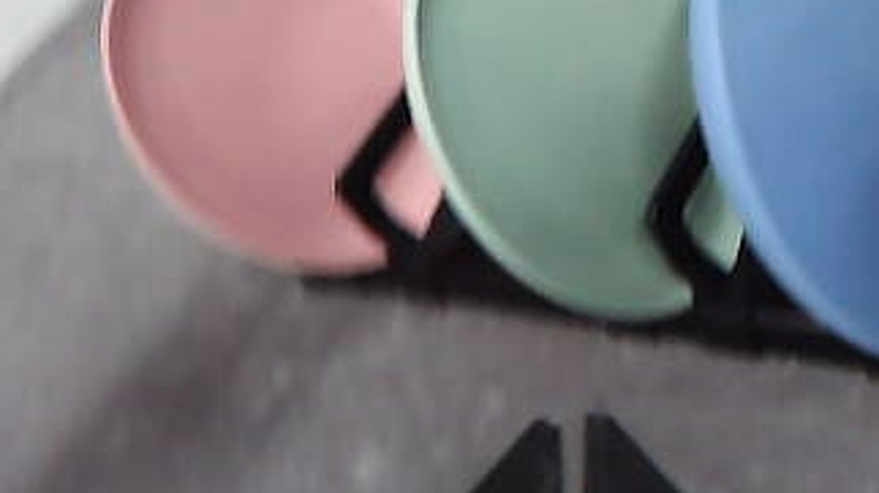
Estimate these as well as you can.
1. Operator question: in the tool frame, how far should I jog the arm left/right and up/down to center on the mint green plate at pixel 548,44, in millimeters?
left: 7 mm; down: 62 mm
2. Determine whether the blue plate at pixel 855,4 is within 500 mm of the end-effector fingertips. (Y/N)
Y
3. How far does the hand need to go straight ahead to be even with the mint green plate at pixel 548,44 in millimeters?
376 mm
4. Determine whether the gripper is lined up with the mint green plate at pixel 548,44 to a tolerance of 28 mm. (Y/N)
N
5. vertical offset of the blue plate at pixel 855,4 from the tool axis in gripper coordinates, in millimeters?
down: 38 mm
